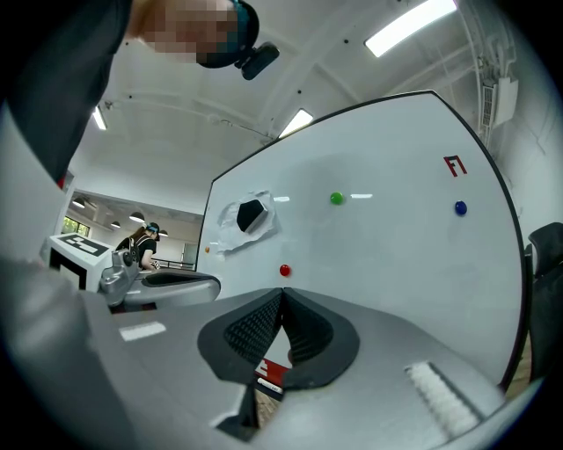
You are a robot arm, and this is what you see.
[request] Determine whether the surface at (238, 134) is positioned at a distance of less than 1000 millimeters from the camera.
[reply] no
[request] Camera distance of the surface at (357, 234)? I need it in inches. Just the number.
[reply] 10.5
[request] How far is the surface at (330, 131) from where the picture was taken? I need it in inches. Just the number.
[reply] 15.1
